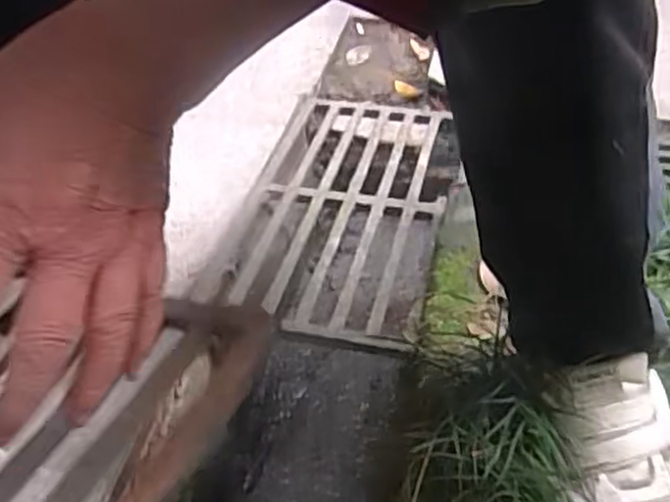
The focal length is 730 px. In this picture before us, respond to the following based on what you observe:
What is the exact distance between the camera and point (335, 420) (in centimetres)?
90.7

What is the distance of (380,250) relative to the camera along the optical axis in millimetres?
854

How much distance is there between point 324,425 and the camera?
903 millimetres

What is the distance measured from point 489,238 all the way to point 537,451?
0.492 feet

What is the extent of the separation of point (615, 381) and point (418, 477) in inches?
6.03

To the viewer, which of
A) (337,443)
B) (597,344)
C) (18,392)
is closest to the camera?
(18,392)

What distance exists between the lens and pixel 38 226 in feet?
0.86

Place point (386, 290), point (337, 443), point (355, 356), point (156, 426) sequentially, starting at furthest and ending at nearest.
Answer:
point (355, 356) > point (337, 443) > point (386, 290) > point (156, 426)

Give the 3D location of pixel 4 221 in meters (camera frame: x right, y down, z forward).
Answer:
(-0.112, -0.010, 0.254)

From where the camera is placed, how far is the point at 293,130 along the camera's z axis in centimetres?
109.7

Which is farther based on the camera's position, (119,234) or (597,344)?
(597,344)

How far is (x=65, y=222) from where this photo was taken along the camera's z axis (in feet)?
0.88

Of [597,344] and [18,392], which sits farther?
[597,344]

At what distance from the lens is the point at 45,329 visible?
10.61 inches

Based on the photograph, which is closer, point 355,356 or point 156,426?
point 156,426

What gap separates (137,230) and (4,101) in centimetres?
6.4

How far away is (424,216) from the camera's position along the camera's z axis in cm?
91.4

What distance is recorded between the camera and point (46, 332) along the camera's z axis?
270mm

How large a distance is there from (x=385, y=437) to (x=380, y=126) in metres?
0.47

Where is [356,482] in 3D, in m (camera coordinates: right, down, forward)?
(0.025, 0.270, 0.834)

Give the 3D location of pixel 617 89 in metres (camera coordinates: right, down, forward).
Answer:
(0.134, -0.077, 0.342)

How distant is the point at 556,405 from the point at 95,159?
0.37 m

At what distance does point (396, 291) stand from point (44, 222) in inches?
22.60
